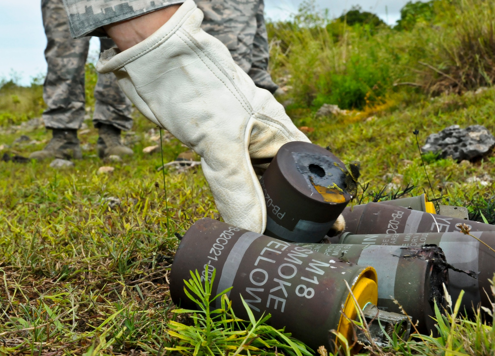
width across the grenade top with hole at x=304, y=191 (mm)	68
the burned grenade canister at x=273, y=280 grasp width (mm)	53
larger_object the yellow plastic cap on grenade at x=362, y=298 vs the burned grenade canister at x=273, y=280	burned grenade canister
